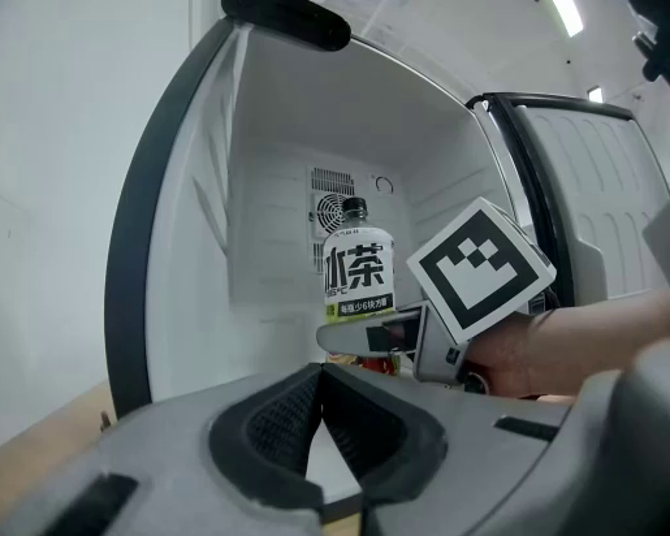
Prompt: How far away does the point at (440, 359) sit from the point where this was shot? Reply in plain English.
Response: Along the camera's viewing axis, the point at (440, 359) is 12 centimetres out.

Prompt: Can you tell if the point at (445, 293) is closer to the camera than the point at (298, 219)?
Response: Yes.

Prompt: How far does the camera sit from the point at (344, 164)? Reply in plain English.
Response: The z-distance from the camera to the point at (344, 164) is 37 centimetres.

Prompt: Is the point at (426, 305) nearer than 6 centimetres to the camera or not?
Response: No.

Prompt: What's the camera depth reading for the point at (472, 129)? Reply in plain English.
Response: Relative to the camera, the point at (472, 129) sits at a depth of 26 centimetres.

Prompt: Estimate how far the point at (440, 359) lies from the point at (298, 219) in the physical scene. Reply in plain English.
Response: Measured in 3D, the distance from the point at (298, 219) to the point at (440, 359) is 27 centimetres.

